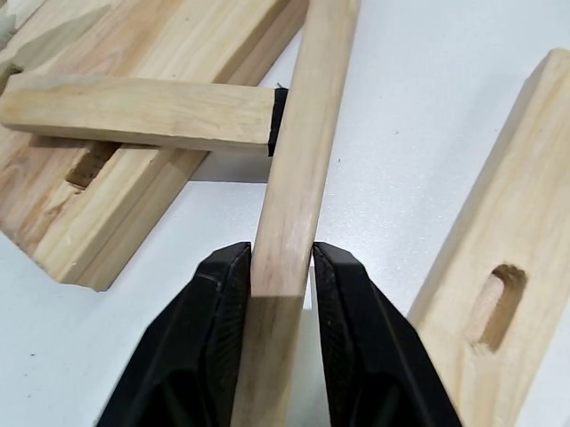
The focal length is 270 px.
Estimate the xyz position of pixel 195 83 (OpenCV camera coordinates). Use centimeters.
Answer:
(-3.8, -6.3, 11.5)

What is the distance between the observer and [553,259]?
9.1 cm

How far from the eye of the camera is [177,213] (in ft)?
0.448

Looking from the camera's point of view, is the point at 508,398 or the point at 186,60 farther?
the point at 186,60

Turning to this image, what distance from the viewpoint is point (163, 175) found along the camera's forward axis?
0.412 feet

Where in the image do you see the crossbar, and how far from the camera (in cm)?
[134, 110], 11.3 cm

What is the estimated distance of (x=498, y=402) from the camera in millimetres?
80

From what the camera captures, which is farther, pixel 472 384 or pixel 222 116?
pixel 222 116

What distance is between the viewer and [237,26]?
5.19 inches

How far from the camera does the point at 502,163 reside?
10.4cm

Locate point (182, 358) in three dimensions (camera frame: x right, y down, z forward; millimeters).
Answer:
(-20, 25, 52)

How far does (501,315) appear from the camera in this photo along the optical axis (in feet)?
0.303

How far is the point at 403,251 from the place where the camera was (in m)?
0.117

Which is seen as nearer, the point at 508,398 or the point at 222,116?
the point at 508,398

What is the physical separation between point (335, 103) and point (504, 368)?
0.107m

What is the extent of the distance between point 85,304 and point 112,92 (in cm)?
9.8

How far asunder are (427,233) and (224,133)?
0.096 m

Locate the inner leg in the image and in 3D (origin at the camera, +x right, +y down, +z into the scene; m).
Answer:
(303,133), at (0.007, -0.036, 0.102)

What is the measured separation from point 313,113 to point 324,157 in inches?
0.75
